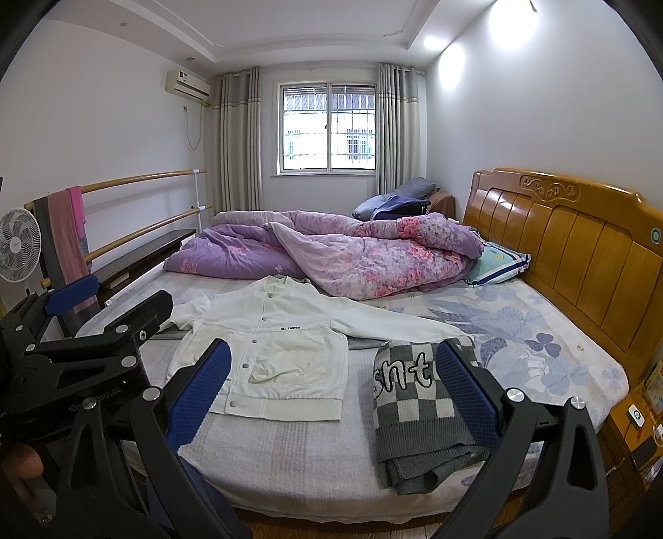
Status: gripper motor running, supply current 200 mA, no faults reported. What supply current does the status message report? The reported supply current is 200 mA.
I want to know how far pixel (339, 149) is from the camera. It's about 3308 mm away.
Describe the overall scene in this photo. This is a bedroom with pale walls, a curtained window and a large bed, seen past black gripper arms with blue pads. Clothes are laid out on the bed, with a rumpled floral quilt behind them. A fan and a rail with cloths hanging on it are on the left.
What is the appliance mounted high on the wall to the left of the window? An air conditioner
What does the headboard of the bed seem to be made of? Varnished wood
Which has the larger depth value, the folded grey checkered sweater at (419, 411) or the white button-up jacket at (269, 353)? The white button-up jacket, I'd say.
